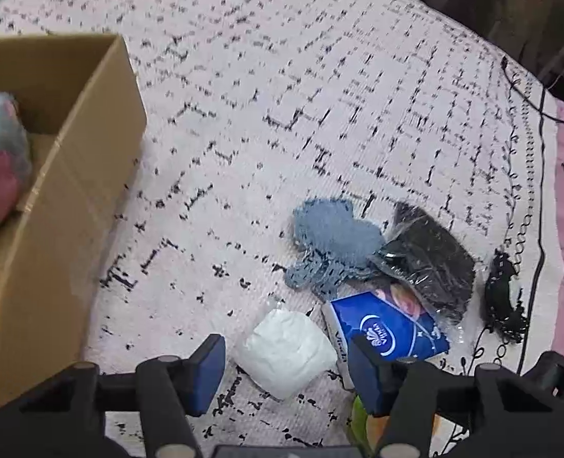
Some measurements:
Prompt: Given 10 centimeters, is the point at (x=77, y=385) nearer the camera than that? Reply YES or NO.
Response: YES

Prompt: Please report the distance between the lens and the point at (x=441, y=44). In centimetres, please.
Response: about 41.3 centimeters

Prompt: What's the camera's distance to the point at (x=483, y=47) in centimetres?
Response: about 44.0 centimeters

Prompt: I want to know how far the point at (x=345, y=192) is from the camera. In centimetres, please.
Response: about 26.8 centimeters

Prompt: farther from camera: the point at (x=49, y=388) or the point at (x=153, y=203)?
Response: the point at (x=153, y=203)

Prompt: Please report the distance between the lens and the point at (x=378, y=122). In centimetres, please.
Response: about 31.3 centimeters

Prompt: How far is the point at (x=378, y=122) to the point at (x=49, y=388) in centimetres?
Response: about 30.4 centimeters

